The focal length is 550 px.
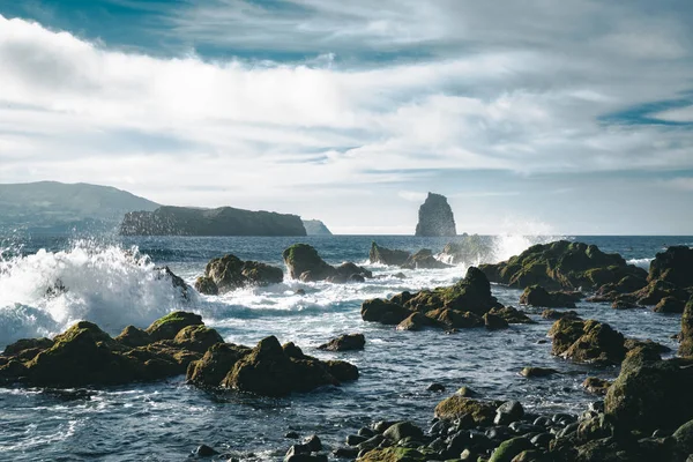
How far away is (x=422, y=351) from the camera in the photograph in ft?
98.3

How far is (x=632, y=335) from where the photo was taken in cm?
3488

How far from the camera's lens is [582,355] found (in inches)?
1093

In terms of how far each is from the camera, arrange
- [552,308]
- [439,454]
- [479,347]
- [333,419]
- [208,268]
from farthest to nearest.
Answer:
1. [208,268]
2. [552,308]
3. [479,347]
4. [333,419]
5. [439,454]

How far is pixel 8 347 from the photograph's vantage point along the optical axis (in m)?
24.9

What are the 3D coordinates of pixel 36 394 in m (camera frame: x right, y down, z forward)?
(-11.58, 6.10, 20.69)

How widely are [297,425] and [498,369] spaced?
1186 centimetres

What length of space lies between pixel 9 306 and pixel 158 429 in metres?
19.8

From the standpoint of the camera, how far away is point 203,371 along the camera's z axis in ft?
73.7

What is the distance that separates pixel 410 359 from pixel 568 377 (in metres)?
7.46

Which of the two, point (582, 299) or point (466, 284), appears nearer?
point (466, 284)

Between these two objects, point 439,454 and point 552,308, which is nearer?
point 439,454

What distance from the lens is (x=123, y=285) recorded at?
40750 millimetres

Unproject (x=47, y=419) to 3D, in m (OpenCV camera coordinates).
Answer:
(-9.62, 6.09, 17.86)

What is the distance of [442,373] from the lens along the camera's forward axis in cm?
2495

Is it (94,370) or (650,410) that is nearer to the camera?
(650,410)

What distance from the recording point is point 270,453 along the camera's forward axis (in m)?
15.0

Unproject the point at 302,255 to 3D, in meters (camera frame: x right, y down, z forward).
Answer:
(-5.82, 3.25, 72.50)

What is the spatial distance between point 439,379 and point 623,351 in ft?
35.0

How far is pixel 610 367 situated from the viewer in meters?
26.1

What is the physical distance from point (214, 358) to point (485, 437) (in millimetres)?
11897

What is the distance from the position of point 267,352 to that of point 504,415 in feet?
31.0

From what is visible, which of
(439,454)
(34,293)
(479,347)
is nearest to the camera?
(439,454)
